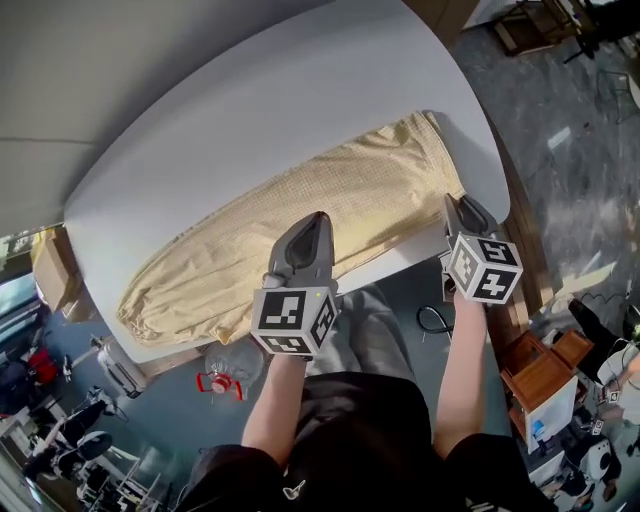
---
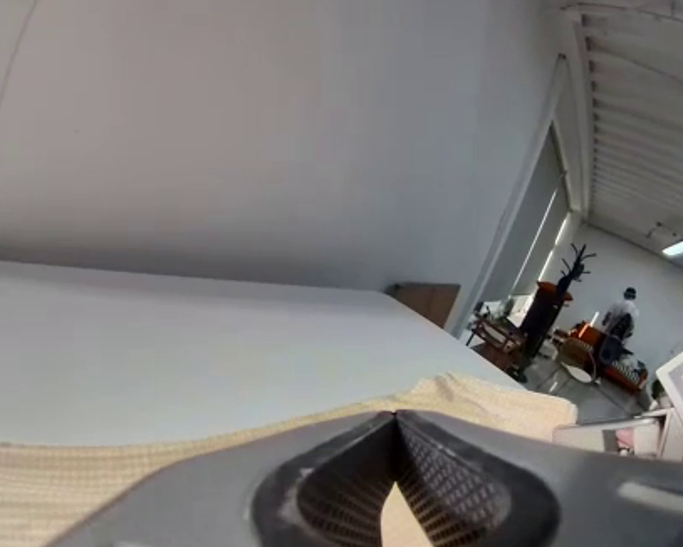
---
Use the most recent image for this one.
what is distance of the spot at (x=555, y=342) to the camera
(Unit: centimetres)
349.7
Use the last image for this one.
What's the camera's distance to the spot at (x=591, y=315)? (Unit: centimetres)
321.6
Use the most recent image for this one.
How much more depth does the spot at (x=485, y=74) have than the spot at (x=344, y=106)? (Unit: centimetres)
18.5
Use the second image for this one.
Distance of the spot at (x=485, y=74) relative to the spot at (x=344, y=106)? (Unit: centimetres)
68.1
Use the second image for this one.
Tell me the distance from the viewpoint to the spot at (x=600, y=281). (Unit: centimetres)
310.3
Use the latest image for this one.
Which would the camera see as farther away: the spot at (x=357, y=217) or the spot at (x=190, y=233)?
spot at (x=357, y=217)
